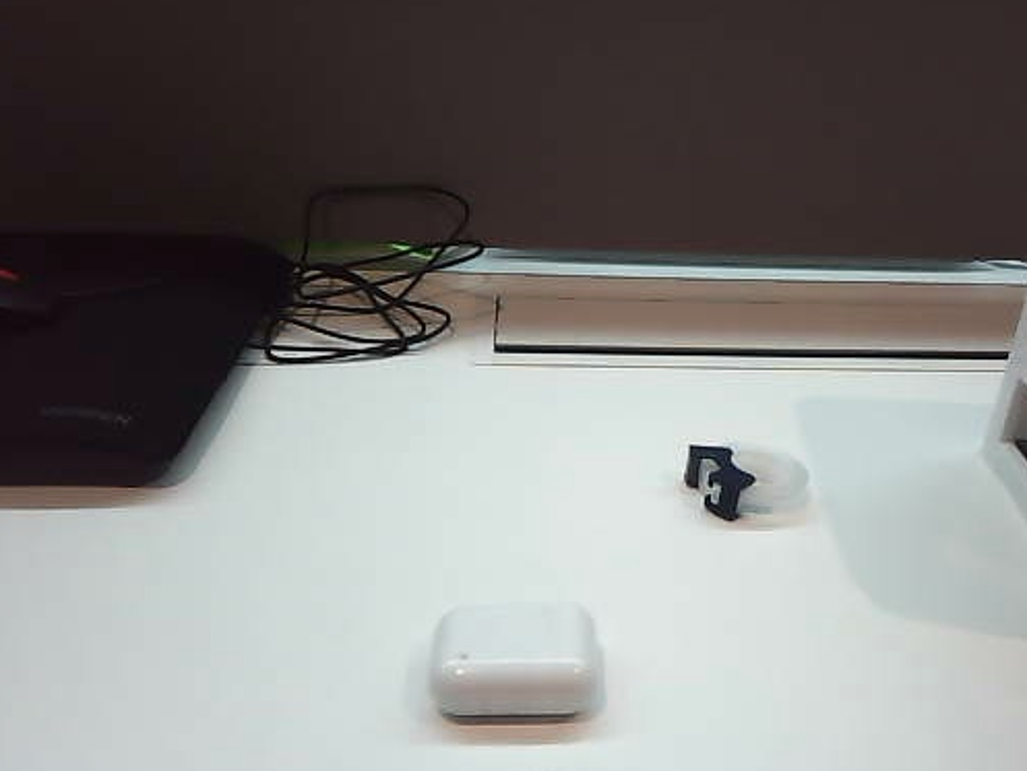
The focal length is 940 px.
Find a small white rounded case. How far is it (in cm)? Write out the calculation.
Pixel: (517, 660)
Edge pixels: (430, 662), (602, 662)
Size in the image = 602 - 430 = 172 px
True size: about 5.6 cm
Depth = focal length * true size / size in the image = 940 * 5.6 / 172 = 30.6 cm
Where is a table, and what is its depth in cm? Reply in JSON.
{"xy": [215, 759], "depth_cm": 28.5}
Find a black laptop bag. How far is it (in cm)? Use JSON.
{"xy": [81, 356], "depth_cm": 46.5}
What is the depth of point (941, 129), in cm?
65.5
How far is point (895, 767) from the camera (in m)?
0.30
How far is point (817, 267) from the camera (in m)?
0.70
